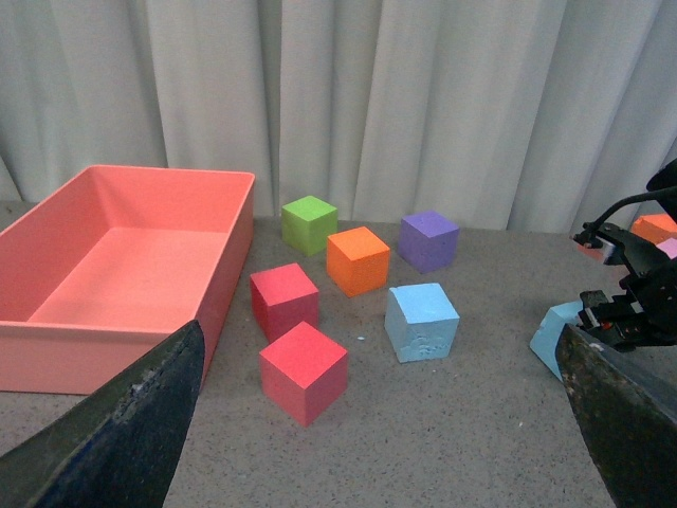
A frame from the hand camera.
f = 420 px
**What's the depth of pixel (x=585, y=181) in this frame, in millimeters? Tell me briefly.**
The z-distance from the camera to pixel (x=585, y=181) is 666 millimeters.

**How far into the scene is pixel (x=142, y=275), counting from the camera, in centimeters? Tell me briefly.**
The estimated depth of pixel (x=142, y=275) from the camera is 56.5 centimeters.

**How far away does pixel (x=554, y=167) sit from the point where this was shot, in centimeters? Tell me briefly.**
The distance from the camera to pixel (x=554, y=167) is 66.7 centimeters.

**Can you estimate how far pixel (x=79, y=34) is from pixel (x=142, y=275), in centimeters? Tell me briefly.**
From pixel (x=142, y=275) to pixel (x=79, y=34) it is 33.4 centimeters.

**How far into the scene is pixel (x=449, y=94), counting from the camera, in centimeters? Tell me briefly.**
Seen from the camera, pixel (x=449, y=94) lies at a depth of 61.4 centimeters.

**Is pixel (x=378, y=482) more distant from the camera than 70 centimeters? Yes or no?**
no

